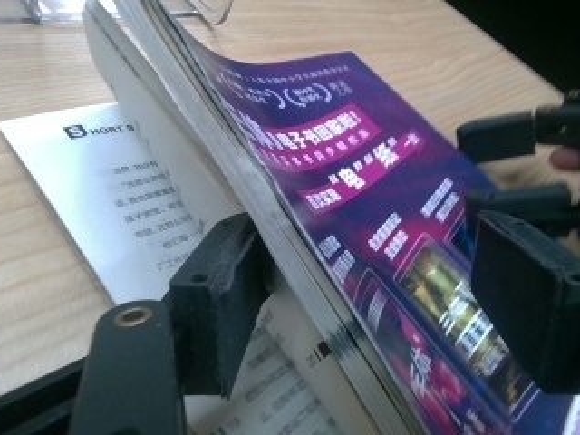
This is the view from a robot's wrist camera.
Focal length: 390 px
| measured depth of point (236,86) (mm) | 183 |
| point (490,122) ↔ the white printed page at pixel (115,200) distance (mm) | 186 |
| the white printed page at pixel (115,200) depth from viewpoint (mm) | 138 |
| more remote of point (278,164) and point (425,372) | point (278,164) |
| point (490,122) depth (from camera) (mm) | 205 |
